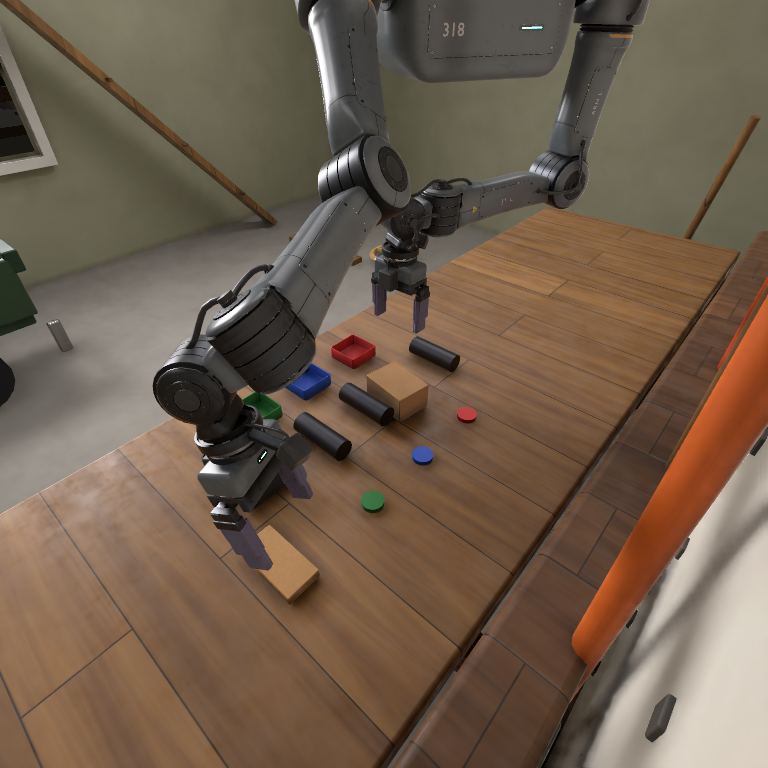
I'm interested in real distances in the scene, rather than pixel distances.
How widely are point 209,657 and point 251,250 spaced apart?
3342 millimetres

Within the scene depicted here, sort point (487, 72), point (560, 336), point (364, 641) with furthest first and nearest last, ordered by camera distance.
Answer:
point (560, 336) > point (487, 72) > point (364, 641)

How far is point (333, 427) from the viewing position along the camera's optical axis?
95.5 centimetres

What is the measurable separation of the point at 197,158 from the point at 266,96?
0.99 m

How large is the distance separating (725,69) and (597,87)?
2.41 meters

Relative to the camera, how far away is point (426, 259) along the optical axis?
3.42 m

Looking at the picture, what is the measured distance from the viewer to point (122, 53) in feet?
9.69

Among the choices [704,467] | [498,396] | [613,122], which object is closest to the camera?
[704,467]

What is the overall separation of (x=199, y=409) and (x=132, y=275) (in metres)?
3.32

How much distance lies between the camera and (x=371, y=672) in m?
0.60

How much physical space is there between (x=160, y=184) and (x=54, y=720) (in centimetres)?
367.0

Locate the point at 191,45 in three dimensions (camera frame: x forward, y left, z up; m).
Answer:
(3.226, 1.333, 2.343)

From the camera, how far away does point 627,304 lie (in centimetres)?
133.6

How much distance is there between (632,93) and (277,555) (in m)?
3.27

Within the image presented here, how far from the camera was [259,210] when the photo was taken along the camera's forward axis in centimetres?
377.0

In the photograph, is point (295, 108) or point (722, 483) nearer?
point (722, 483)

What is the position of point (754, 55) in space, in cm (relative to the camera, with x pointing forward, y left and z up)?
(234.4, -186.3, 165.2)

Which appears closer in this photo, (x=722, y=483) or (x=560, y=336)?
(x=722, y=483)

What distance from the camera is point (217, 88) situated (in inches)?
136.72

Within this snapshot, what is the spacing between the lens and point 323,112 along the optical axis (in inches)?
167.37

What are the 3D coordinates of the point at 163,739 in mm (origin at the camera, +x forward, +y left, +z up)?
(550, 260, -420)

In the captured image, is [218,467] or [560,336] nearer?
[218,467]

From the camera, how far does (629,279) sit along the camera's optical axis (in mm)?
1456
